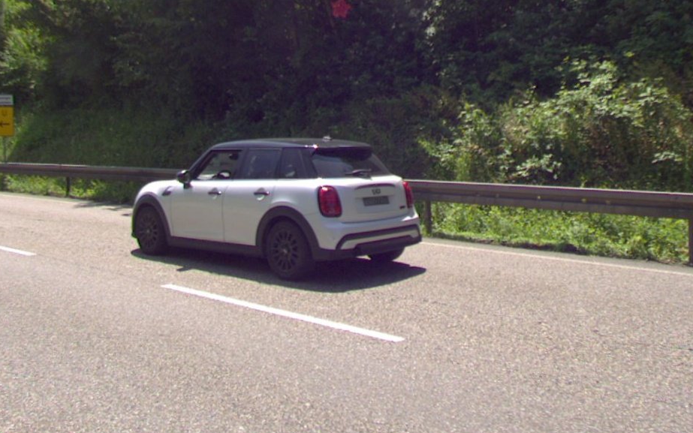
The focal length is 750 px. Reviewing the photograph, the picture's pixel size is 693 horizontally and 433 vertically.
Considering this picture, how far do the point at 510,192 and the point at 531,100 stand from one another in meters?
7.16

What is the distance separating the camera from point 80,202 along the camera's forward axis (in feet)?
59.3

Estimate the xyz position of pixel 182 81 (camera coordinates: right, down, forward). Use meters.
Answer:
(-4.49, -3.60, 20.22)

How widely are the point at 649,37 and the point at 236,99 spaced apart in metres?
11.7

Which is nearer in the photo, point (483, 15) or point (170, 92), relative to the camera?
point (483, 15)

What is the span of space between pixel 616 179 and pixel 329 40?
8.84 metres

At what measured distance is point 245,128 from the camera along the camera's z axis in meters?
18.0

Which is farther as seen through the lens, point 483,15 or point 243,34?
point 243,34

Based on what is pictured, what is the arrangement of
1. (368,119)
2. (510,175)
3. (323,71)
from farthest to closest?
(323,71), (368,119), (510,175)

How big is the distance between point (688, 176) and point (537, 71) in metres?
3.98

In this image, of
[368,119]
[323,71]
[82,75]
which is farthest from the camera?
[82,75]

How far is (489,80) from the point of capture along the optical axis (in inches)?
619

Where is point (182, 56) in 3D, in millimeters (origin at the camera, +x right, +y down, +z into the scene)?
(-4534, -4311, 20446)

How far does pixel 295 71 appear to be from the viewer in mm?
18614

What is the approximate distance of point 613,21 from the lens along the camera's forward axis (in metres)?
14.4

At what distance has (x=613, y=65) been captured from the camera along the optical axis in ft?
41.5

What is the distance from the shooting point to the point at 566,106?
1220cm

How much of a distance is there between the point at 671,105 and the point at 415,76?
6920 millimetres

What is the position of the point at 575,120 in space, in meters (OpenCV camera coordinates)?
(3.72, -1.53, 12.09)

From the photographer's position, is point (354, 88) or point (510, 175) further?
point (354, 88)

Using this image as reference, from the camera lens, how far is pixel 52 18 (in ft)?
82.3

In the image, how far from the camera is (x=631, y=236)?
402 inches

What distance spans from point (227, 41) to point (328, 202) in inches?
570
